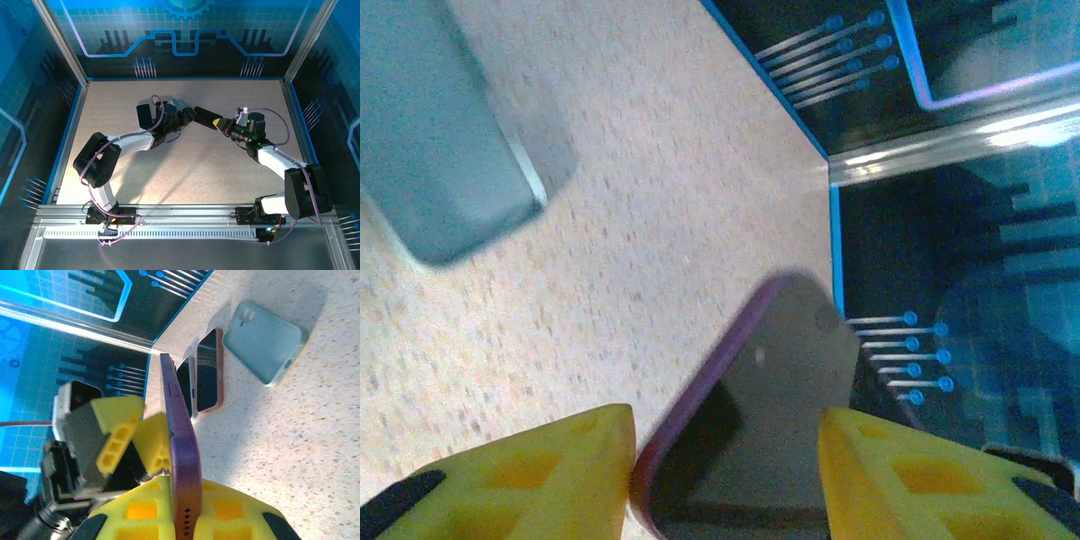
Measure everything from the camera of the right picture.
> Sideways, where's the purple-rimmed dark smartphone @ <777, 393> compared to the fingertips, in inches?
0.5 in to the right
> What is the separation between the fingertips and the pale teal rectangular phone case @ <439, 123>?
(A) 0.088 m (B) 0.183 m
(B) 0.183 m
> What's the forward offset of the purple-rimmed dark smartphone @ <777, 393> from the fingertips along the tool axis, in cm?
1.3 cm
